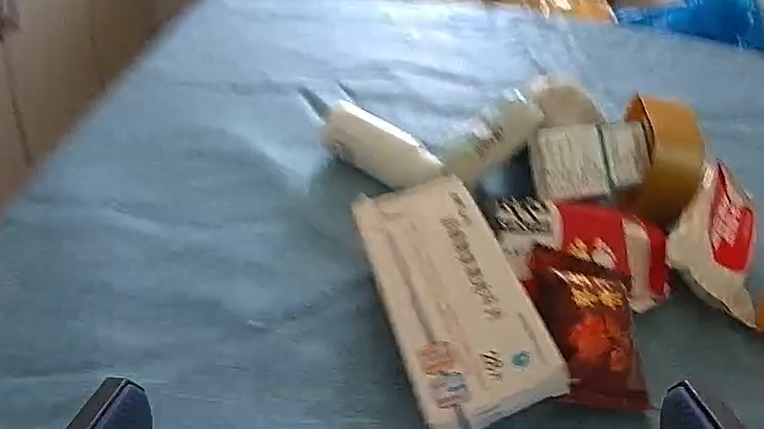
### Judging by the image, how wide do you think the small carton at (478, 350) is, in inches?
1.9 inches

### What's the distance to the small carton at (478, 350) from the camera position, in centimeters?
20.0 centimeters

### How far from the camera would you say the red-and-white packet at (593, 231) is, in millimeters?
258 millimeters

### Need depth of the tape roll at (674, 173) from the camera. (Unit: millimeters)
284 millimeters

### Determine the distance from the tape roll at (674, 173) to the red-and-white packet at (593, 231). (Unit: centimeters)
6.5 centimeters

